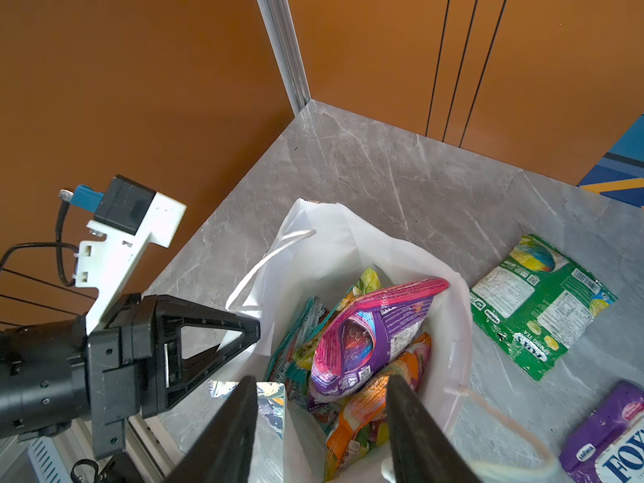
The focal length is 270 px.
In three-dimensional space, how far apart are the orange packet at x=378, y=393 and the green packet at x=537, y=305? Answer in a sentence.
The green packet at x=537, y=305 lies at a distance from the orange packet at x=378, y=393 of about 11.5 inches.
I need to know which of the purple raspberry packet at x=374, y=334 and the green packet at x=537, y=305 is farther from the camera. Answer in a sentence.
As for the purple raspberry packet at x=374, y=334 and the green packet at x=537, y=305, the farther away is the green packet.
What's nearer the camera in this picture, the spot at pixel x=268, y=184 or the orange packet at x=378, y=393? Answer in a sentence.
Looking at the spot at pixel x=268, y=184 and the orange packet at x=378, y=393, what sits nearer the lens is the orange packet at x=378, y=393.
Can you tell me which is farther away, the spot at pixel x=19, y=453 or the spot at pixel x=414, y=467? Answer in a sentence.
Comparing the spot at pixel x=414, y=467 and the spot at pixel x=19, y=453, the more distant object is the spot at pixel x=19, y=453.
